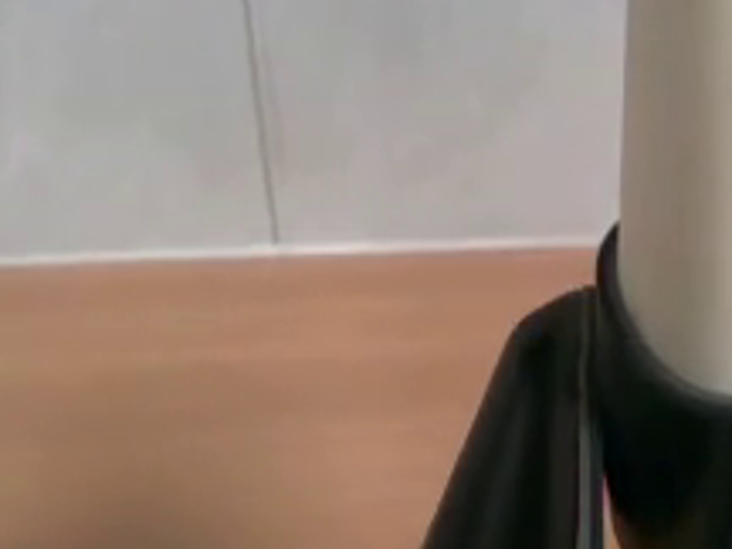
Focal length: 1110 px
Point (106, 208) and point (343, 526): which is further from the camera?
point (106, 208)
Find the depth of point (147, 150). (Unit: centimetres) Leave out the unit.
63.6
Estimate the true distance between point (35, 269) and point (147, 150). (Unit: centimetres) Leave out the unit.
8.6
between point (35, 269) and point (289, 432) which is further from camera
point (35, 269)
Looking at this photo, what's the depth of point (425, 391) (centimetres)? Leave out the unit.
56.3
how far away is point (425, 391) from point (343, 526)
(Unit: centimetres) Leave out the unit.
9.4
